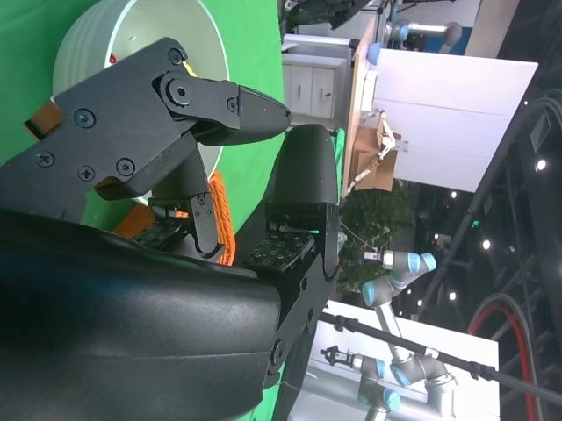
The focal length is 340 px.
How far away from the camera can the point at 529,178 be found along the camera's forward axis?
4.723m

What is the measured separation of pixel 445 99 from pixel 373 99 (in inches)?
20.45

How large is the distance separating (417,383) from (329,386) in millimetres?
425

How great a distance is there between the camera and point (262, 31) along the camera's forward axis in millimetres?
696

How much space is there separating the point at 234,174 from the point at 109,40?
0.439 meters

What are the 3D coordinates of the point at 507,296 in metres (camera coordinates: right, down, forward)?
(3.140, 1.222, 4.766)

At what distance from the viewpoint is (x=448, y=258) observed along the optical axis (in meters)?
6.197

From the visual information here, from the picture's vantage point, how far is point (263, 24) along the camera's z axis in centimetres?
69.6

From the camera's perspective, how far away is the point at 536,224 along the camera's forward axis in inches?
171.08

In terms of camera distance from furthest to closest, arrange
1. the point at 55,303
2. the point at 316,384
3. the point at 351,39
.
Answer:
1. the point at 351,39
2. the point at 316,384
3. the point at 55,303

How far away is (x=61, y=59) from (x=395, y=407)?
1486mm

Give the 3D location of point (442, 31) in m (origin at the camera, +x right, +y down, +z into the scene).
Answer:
(1.253, -1.433, 2.703)

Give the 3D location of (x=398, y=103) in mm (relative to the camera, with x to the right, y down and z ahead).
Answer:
(865, -820, 2610)

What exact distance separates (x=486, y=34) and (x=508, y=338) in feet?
13.994

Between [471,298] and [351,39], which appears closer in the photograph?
[351,39]

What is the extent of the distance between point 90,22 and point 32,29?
0.222ft

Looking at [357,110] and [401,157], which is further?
[401,157]

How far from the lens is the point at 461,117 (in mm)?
2542

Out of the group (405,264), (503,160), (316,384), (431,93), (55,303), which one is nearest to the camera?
(55,303)

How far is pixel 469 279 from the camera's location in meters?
6.165

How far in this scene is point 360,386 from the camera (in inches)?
54.81

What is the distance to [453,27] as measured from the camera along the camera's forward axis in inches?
104.13

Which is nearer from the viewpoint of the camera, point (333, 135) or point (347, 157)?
point (333, 135)
